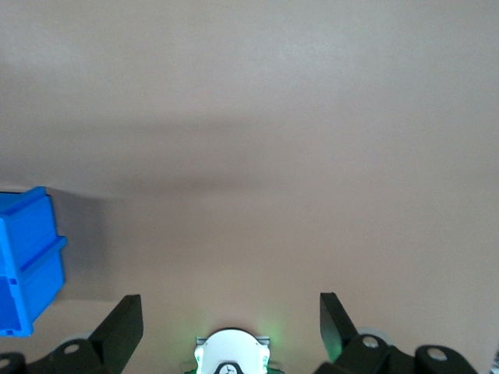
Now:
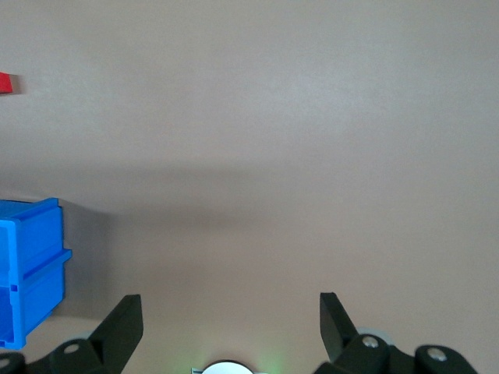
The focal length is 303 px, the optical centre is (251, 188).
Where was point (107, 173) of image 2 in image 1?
[93, 157]
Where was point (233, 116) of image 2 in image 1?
[218, 90]
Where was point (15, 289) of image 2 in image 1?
[14, 282]
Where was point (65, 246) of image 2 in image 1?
[59, 233]
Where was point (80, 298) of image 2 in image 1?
[81, 281]
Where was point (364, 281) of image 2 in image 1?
[357, 247]
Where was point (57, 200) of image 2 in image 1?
[44, 189]
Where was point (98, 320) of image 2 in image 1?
[102, 300]
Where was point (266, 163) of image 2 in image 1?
[256, 137]
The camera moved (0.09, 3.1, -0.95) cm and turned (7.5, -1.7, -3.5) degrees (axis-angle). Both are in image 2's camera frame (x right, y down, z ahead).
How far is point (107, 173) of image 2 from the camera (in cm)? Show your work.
Match in image 1: (93, 157)
Lens distortion: small
Corrected for the turn = (93, 157) rotated by (-7.5, 1.7, 3.5) degrees = (106, 188)
Parallax in y = 188 - 173 = 15 px
Pixels from centre = 188 - 188 = 0 px
Depth = (focal length * move down - pixels from centre * move ahead) / parallax = (303 * 3.1 - 0 * (-0.95)) / 15 = (939.3 - 0) / 15 = 939.3 / 15 = 62.6 cm
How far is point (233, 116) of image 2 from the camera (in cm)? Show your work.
Match in image 1: (218, 90)
Lens distortion: small
Corrected for the turn = (218, 90) rotated by (-7.5, 1.7, 3.5) degrees = (233, 131)
Parallax in y = 131 - 116 = 15 px
Pixels from centre = 131 - 188 = -57 px
Depth = (focal length * move down - pixels from centre * move ahead) / parallax = (303 * 3.1 - (-57) * (-0.95)) / 15 = (939.3 - 54.15) / 15 = 885.15 / 15 = 59.0 cm
